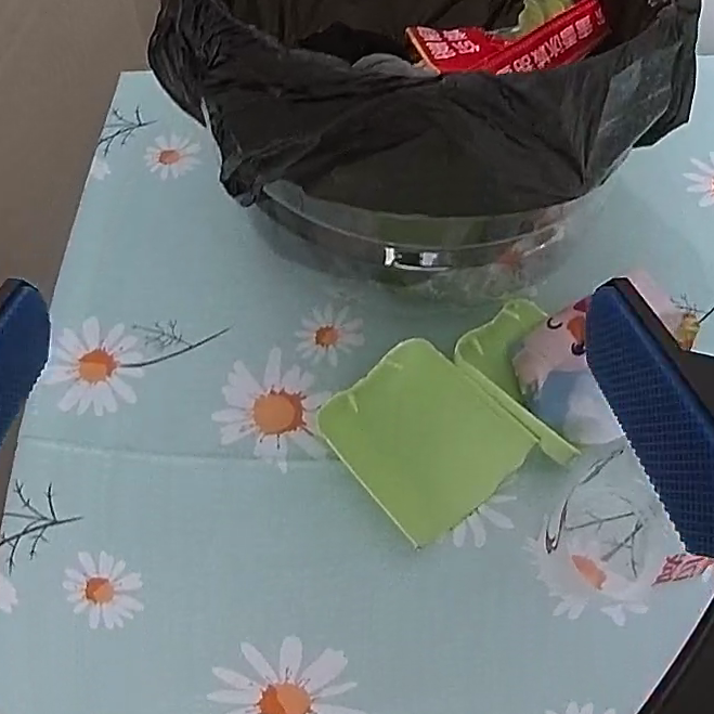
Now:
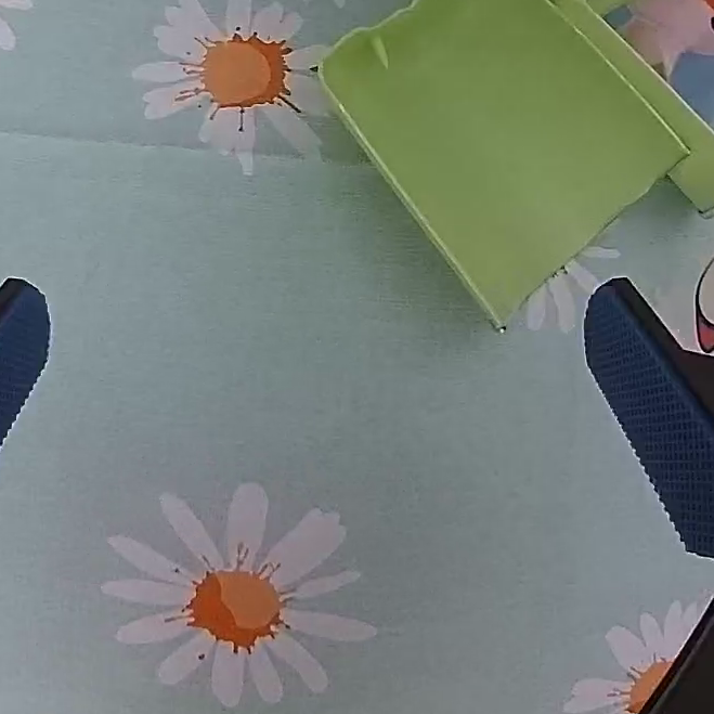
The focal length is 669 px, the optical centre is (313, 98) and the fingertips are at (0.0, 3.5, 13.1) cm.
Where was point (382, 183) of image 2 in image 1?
[354, 478]
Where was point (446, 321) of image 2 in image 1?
[402, 545]
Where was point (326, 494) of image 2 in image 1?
[335, 640]
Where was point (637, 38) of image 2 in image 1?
[523, 366]
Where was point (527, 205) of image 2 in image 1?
[438, 482]
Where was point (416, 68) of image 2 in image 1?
[373, 411]
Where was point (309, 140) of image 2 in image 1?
[319, 450]
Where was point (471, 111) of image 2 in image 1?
[404, 433]
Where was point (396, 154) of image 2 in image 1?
[360, 463]
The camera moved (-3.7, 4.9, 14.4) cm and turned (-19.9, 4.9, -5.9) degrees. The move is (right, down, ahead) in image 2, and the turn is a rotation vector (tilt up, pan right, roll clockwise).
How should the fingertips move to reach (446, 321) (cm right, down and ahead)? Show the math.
Same point in image 1: (402, 545)
Lens distortion: large, but it has little effect on this depth
With the camera's turn undone = (402, 545) rotated by (19.9, -4.9, 5.9) degrees = (307, 265)
Parallax in x = 307 - 446 = -139 px
Pixels from centre = 307 - 313 = -6 px
Depth = (focal length * move right - pixels from centre * move ahead) / parallax = (669 * (-3.7) - (-6) * 14.4) / (-139) = (-2475.3 - (-86.4)) / (-139) = -2388.9 / (-139) = 17.2 cm
Right of the camera: about 3.6 cm
Down from the camera: about 6.1 cm
Offset = (right, down, depth) - fingertips = (3.6, 6.1, 17.2) - (0.0, 3.5, 13.1) = (3.6, 2.6, 4.1) cm
If I closed now, would that point be between the fingertips? no
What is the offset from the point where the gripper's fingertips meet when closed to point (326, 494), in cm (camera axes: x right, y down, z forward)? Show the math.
Same point in image 1: (335, 640)
Lens distortion: too large to triangulate
Estimated depth: about 14.8 cm
Right of the camera: about 0.3 cm
Down from the camera: about 10.0 cm
Offset = (right, down, depth) - fingertips = (0.3, 10.0, 14.8) - (0.0, 3.5, 13.1) = (0.3, 6.5, 1.7) cm
If I closed now, would that point be between the fingertips? no
